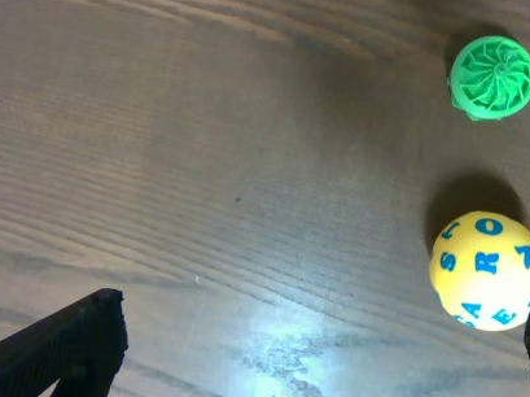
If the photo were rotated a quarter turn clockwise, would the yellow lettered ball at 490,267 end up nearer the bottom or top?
bottom
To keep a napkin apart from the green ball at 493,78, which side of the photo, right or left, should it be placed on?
left
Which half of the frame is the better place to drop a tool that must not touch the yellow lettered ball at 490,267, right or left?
left
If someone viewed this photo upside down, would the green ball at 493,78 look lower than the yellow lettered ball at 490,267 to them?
yes
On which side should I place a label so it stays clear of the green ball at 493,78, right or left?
left
